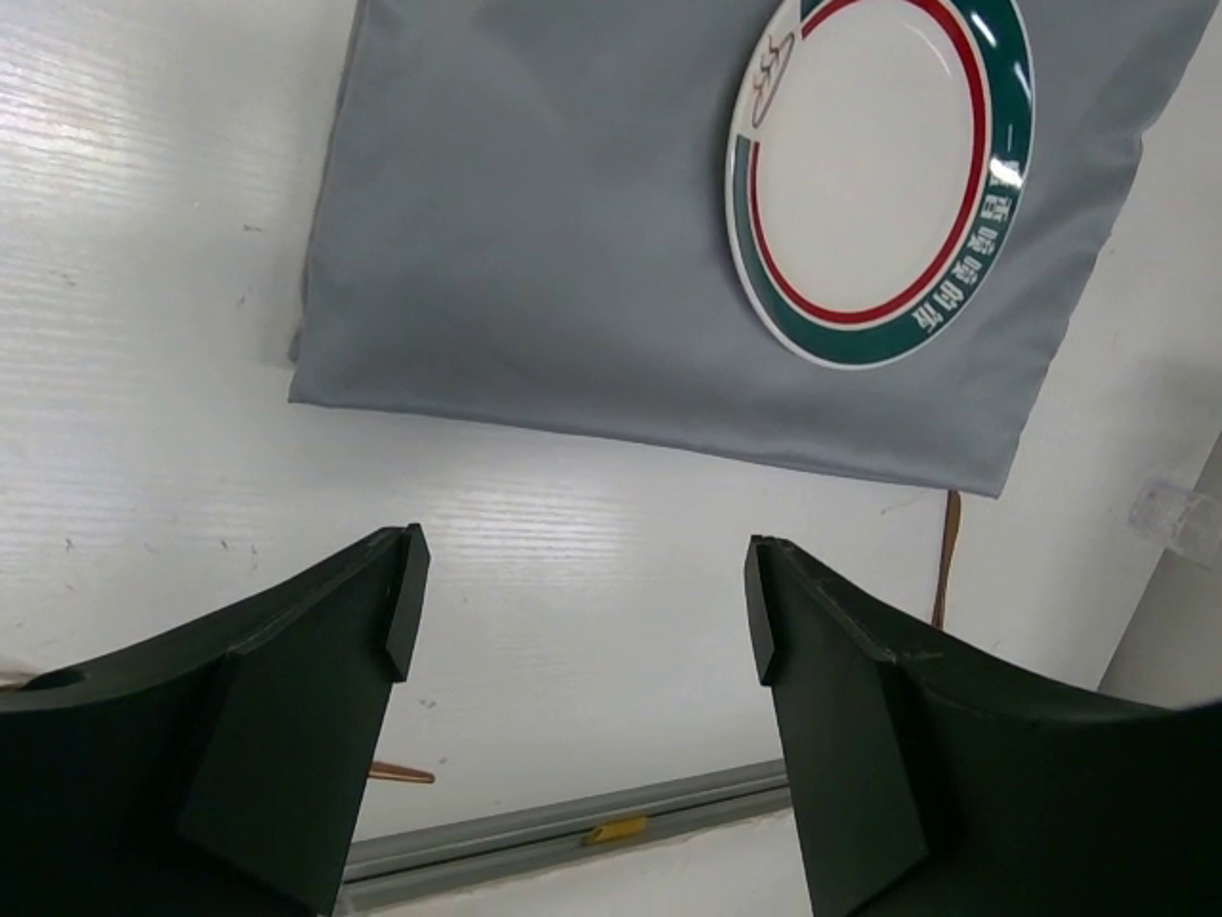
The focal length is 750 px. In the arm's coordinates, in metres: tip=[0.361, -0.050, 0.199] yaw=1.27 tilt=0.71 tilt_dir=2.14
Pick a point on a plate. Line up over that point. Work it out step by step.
Plate: at (884, 113)
Going straight down, the gripper lands at: (385, 369)
Offset right in the image ≈ 0.253 m
Offset up in the image ≈ 0.103 m
Image right, in the arm's axes = (cos(yaw), sin(yaw)) = (cos(1.27), sin(1.27)) = (0.296, 0.955)
Image up, in the arm's axes = (-sin(yaw), cos(yaw)) = (-0.955, 0.296)
Move = offset right · image right + offset up · image up = 0.253 · (0.296, 0.955) + 0.103 · (-0.955, 0.296) = (-0.023, 0.272) m
Goal = tip + move = (0.361, -0.050) + (-0.023, 0.272) = (0.338, 0.222) m
Length of the move = √((-0.023)² + 0.272²) = 0.273 m
Lined up before moving (within 0.02 m)? 0.273 ≥ 0.02, so no
